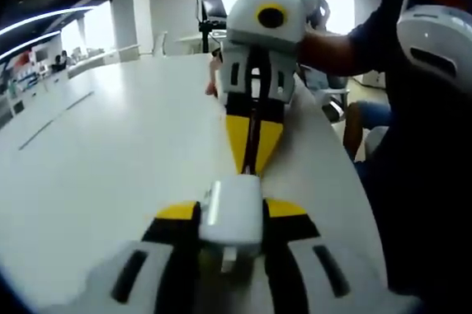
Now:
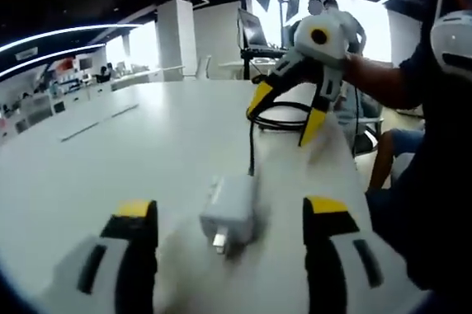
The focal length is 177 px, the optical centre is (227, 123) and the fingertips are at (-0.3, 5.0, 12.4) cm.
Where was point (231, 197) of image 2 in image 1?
[234, 214]
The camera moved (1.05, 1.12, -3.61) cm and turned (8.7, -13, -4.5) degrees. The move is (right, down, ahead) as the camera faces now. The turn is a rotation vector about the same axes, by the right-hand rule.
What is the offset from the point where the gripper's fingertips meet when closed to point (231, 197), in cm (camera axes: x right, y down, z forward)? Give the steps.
Match in image 1: (234, 214)
Lens distortion: small
Corrected for the turn = (234, 214) rotated by (-8.7, 13, 4.5) degrees = (269, 257)
Parallax in y = 257 - 197 = 60 px
Pixels from centre = 257 - 123 = 134 px
Depth = (focal length × move down - pixels from centre × move ahead) / parallax = (177 × 1.12 - 134 × (-3.61)) / 60 = (198.24 - (-483.74)) / 60 = 681.98 / 60 = 11.4 cm
Right of the camera ≈ 0.3 cm
Down from the camera ≈ 5.1 cm
From the fingertips = (right, down, depth) - fingertips = (0.3, 5.1, 11.4) - (-0.3, 5.0, 12.4) = (0.6, 0.1, -1.0) cm
If I closed now, would that point be between the fingertips? yes
